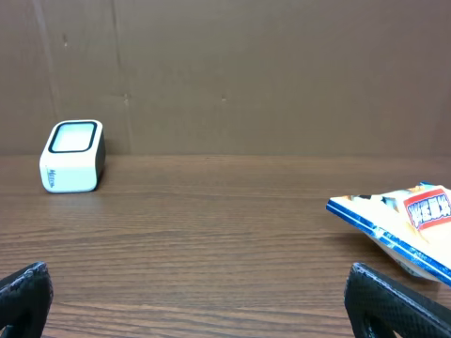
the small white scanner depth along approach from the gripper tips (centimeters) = 38.0
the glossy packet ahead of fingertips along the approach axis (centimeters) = 22.4
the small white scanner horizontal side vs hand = left
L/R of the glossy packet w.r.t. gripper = right
